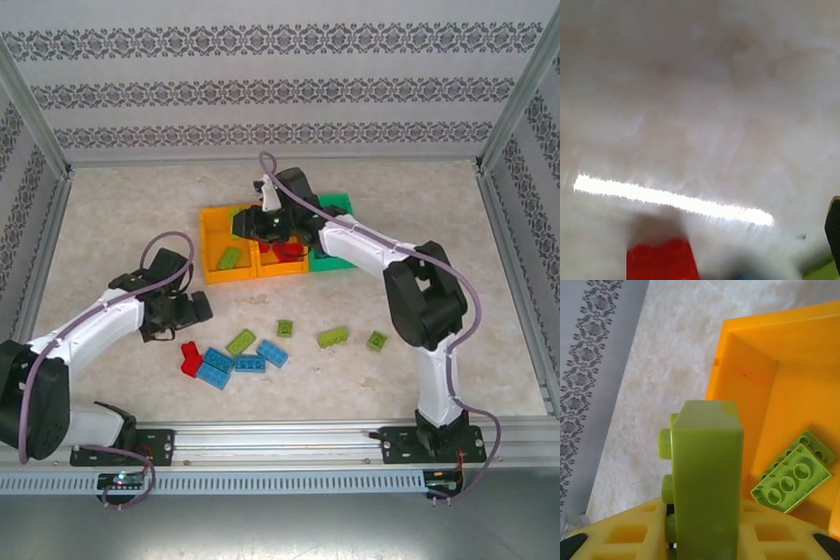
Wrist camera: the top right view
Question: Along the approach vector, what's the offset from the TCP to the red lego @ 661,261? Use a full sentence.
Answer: The forward offset of the red lego @ 661,261 from the gripper's fingertips along the gripper's pointing direction is 1.8cm.

